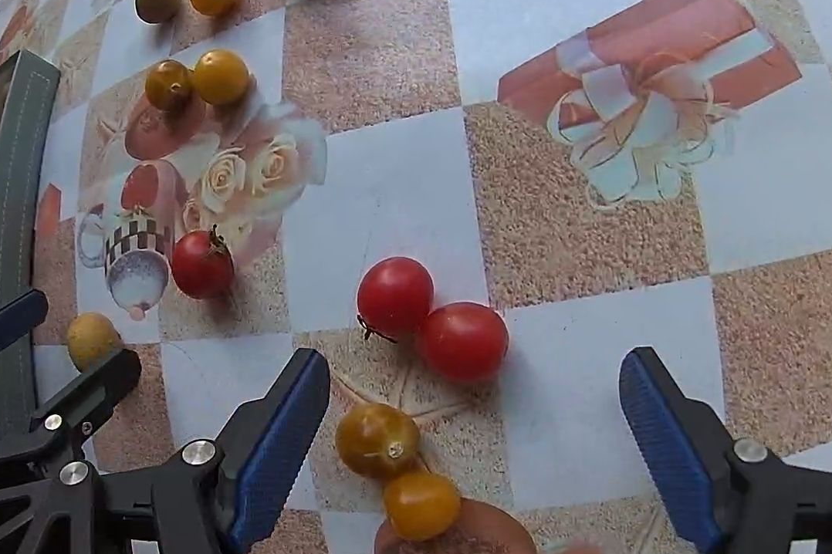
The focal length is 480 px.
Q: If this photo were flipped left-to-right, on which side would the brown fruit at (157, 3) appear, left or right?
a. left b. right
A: b. right
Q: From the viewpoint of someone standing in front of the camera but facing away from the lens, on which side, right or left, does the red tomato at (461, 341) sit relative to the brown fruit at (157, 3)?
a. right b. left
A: a. right
